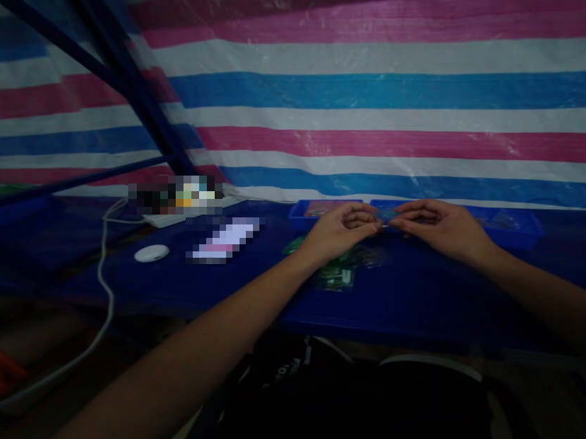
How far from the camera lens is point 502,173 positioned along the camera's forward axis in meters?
0.437

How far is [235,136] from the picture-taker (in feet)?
2.022

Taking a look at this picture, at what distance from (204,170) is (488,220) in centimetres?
68.5

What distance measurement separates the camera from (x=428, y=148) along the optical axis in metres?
0.466

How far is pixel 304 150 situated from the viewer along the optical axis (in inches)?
21.22

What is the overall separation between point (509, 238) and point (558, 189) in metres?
0.296

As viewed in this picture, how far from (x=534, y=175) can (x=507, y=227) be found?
0.229 meters

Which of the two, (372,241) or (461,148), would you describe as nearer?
(372,241)

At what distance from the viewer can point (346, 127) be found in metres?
0.488

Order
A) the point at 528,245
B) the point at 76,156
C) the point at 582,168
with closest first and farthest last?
the point at 528,245 < the point at 582,168 < the point at 76,156

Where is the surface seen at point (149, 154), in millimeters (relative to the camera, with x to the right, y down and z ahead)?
(-396, -246, 774)

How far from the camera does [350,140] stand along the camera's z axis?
1.644 feet

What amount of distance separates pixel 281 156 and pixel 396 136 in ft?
0.921

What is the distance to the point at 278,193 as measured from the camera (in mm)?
687

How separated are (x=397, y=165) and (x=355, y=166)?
0.325ft

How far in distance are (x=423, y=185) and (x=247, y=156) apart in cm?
46.8

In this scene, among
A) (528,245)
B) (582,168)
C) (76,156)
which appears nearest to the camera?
(528,245)

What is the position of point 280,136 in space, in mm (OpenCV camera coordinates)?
(-24, -245, 533)

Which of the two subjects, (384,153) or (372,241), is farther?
(384,153)

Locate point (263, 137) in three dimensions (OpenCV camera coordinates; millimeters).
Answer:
(-64, -252, 567)

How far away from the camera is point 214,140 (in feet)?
2.158

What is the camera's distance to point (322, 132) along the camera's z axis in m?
0.508

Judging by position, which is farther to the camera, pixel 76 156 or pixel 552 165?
pixel 76 156
